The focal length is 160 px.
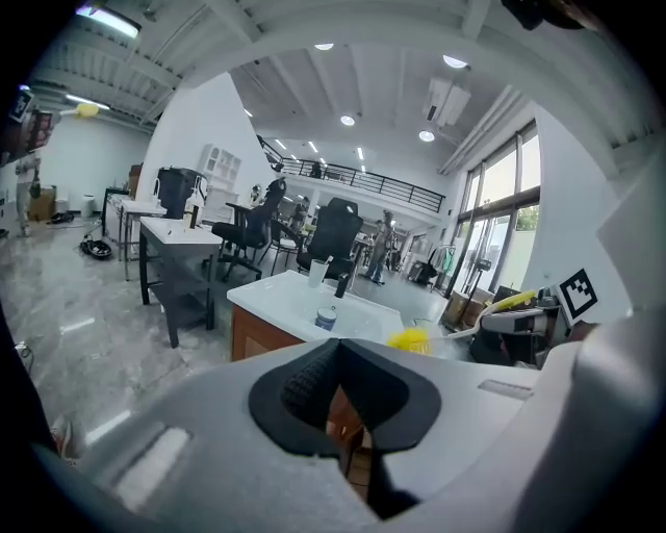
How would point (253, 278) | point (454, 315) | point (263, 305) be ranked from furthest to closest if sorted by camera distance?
point (454, 315) > point (253, 278) > point (263, 305)

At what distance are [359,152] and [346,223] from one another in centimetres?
502.1

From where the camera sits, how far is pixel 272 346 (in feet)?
1.48

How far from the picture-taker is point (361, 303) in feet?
2.35

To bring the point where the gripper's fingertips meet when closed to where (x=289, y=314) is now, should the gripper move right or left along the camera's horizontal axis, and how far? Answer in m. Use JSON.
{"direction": "left", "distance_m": 0.150}

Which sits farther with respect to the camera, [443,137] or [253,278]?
[443,137]

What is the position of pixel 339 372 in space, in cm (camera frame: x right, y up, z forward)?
(0.3, -7.6, 9.5)

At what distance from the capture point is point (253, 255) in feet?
6.85

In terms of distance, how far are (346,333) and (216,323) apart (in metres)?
1.20

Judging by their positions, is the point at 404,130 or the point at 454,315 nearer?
the point at 454,315

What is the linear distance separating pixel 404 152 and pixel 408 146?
0.27m

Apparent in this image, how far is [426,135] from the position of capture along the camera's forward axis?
3764 millimetres

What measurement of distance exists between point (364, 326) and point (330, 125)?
6.46 meters

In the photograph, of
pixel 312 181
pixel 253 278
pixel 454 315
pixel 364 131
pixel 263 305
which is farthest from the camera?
pixel 312 181

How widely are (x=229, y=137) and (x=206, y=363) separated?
14.429ft

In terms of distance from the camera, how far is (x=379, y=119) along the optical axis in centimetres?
411.5

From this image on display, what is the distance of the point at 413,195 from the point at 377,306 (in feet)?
19.59

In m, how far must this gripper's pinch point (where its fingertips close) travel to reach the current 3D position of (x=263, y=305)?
0.43

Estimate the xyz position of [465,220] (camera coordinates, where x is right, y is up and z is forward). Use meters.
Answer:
(3.916, 1.262, 3.840)

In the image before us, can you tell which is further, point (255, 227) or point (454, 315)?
point (454, 315)

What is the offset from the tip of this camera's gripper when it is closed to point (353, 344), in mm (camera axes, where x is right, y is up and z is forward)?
(4, 0, -16)

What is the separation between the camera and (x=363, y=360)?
8.1cm

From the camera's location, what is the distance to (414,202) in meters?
5.32

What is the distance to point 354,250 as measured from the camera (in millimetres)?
1743

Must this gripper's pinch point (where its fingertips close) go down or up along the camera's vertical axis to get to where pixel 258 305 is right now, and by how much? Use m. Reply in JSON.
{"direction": "down", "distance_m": 0.082}

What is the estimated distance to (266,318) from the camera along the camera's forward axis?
1.393 feet

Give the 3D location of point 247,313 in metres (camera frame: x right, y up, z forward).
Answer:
(-0.284, -0.167, 0.455)
